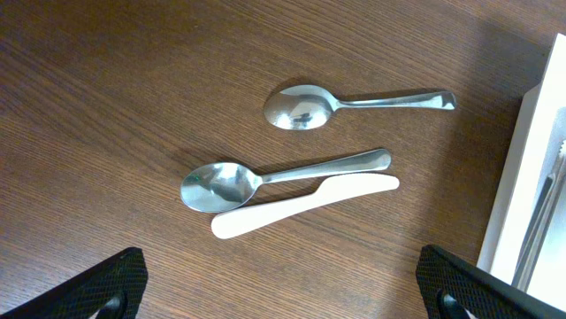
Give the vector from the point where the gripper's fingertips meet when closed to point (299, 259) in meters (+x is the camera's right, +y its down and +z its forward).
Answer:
(0.014, 0.053, 0.157)

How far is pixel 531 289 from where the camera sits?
26.0cm

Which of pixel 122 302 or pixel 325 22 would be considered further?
pixel 325 22

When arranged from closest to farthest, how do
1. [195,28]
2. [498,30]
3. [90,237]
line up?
[90,237] < [195,28] < [498,30]

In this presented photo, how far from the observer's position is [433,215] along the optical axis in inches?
10.62

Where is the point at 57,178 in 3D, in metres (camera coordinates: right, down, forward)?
(-0.192, 0.016, 0.241)

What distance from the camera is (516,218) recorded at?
22.3 cm

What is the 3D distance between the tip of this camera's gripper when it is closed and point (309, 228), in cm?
16.5

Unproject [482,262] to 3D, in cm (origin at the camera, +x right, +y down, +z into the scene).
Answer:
(18.2, 9.4, 26.0)

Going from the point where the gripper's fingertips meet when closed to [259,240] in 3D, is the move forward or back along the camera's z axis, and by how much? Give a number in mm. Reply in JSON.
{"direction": "forward", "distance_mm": 156}

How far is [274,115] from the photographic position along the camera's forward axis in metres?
0.265

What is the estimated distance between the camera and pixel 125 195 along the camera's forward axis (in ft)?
0.803

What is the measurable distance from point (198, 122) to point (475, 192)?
0.892ft

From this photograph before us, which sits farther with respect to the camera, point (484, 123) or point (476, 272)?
point (484, 123)

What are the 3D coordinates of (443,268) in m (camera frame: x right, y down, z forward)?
(0.046, 0.031, 0.082)

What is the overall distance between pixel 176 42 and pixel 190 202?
5.92 inches

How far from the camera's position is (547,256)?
0.865 feet

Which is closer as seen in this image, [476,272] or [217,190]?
[476,272]

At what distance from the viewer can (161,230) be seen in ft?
0.800

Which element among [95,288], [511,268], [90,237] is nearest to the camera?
[95,288]

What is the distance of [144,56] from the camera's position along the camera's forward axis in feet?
0.862

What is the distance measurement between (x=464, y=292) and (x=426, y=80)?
263 mm

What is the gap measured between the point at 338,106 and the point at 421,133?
0.087m

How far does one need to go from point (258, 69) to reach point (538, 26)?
1.014ft

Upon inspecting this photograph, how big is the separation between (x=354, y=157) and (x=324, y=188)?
0.136 ft

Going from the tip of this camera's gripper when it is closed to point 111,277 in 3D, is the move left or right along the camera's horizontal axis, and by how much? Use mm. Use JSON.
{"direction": "left", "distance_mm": 46}

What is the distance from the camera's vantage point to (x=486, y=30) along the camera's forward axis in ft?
0.994
